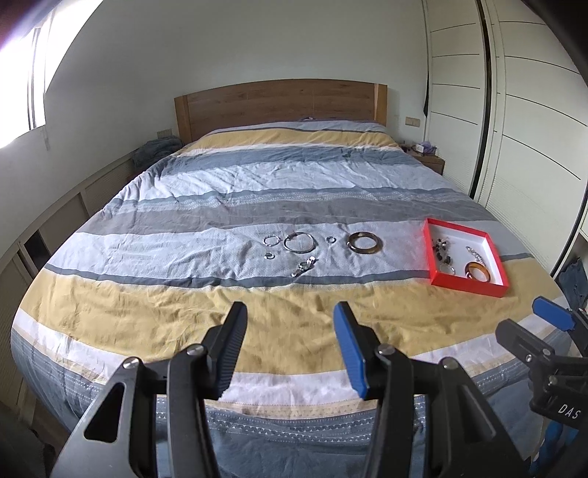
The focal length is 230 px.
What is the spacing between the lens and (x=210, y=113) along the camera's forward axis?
161.4cm

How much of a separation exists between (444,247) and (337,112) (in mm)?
1646

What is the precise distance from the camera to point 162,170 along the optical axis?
113.5 cm

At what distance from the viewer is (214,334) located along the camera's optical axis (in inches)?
3.42

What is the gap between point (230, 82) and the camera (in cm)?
149.5

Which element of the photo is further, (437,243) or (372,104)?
(372,104)

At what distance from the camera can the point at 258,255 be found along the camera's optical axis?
1.572 ft

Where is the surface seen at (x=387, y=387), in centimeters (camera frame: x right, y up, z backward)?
(3.0, -4.4, -5.7)

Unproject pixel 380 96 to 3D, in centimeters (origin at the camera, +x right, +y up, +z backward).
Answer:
(78.5, 131.5, -153.1)

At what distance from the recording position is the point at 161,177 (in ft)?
3.44

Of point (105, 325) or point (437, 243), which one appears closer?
point (105, 325)

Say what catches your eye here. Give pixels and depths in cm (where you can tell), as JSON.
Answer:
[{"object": "amber bangle", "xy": [477, 272]}, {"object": "silver watch", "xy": [304, 266], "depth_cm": 45.4}, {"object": "small silver bracelet", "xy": [270, 241]}, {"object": "red box", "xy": [434, 257], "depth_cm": 40.2}, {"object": "wooden headboard", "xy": [279, 105], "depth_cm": 160.7}, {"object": "bed", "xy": [279, 184], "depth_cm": 81.7}]

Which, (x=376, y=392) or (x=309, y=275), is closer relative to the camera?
(x=376, y=392)

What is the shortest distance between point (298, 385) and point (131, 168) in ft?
6.95

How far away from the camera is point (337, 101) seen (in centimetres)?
159.3

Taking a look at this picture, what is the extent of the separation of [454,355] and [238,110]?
202.3 centimetres

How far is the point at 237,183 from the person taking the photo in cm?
84.2

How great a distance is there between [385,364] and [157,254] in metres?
0.56
